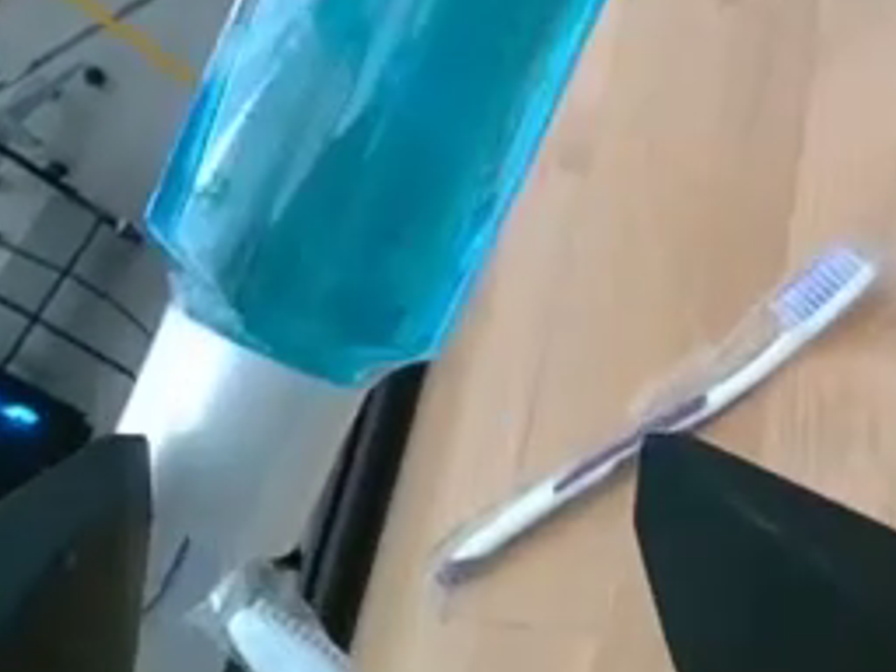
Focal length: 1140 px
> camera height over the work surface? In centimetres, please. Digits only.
31.5
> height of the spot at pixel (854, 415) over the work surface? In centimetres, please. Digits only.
0.0
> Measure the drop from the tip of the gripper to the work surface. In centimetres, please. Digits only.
24.2
